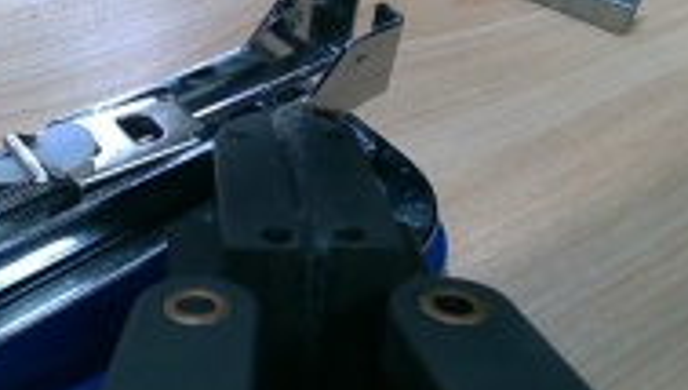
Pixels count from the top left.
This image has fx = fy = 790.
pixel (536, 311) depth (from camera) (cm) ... 13.7
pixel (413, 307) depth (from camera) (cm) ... 7.3
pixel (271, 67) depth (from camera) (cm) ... 10.4
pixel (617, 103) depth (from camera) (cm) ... 18.7
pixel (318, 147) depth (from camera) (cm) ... 9.5
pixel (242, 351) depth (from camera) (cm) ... 6.4
